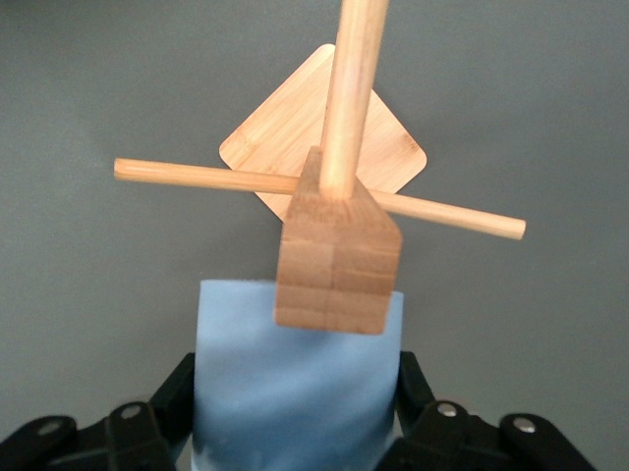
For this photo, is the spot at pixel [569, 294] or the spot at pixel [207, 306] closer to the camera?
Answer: the spot at pixel [207, 306]
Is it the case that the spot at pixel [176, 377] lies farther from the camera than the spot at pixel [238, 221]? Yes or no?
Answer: no
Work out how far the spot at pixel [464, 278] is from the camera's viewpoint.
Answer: 448 mm
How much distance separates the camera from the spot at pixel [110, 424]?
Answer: 104 mm
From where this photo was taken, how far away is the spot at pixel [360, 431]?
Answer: 120 mm
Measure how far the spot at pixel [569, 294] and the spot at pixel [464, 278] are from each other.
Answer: 132 mm
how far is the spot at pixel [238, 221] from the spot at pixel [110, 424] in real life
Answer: 332 mm
